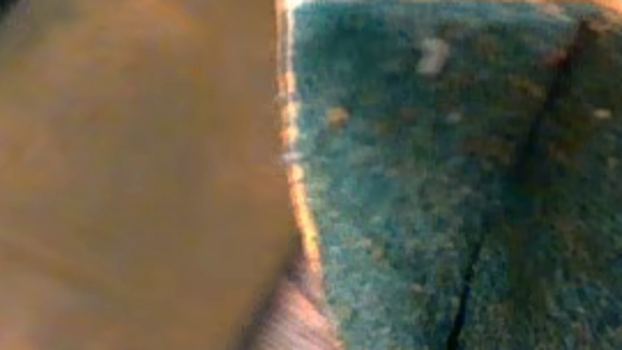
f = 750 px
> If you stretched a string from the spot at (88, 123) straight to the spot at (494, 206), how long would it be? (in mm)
I get 294mm.
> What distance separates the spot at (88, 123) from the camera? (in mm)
344mm or so.
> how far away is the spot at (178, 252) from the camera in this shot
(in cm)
About 32.3cm from the camera.
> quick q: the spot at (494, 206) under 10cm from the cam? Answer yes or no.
Yes.
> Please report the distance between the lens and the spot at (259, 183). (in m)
Estimated at 0.327m.
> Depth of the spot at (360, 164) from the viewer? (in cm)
The camera is 7.3cm from the spot at (360, 164).
